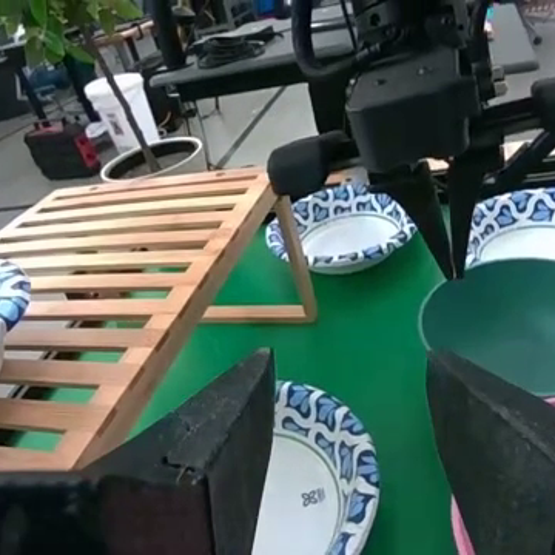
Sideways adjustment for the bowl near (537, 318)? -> 0.173 m to the right.
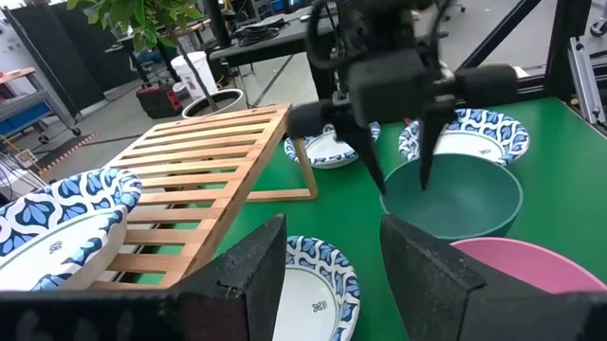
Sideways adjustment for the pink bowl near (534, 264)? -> 0.186 m to the right.
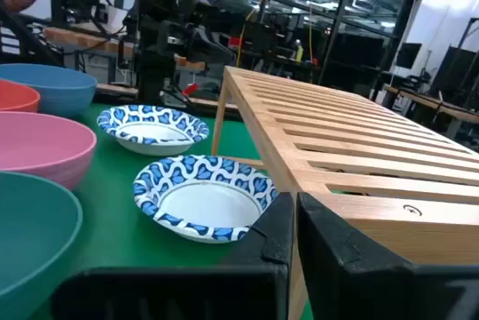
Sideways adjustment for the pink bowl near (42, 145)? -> 0.314 m to the left.
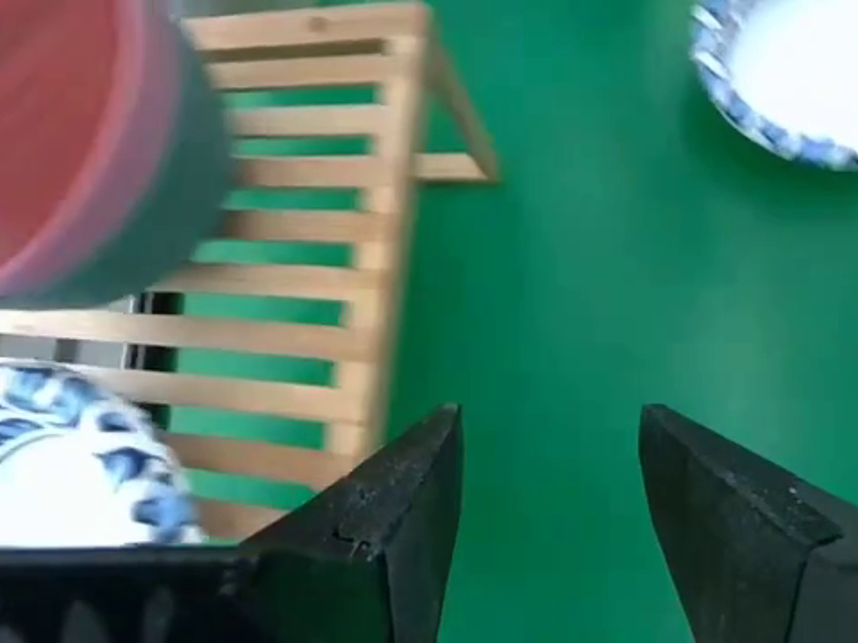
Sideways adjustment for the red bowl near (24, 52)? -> 0.152 m to the left.
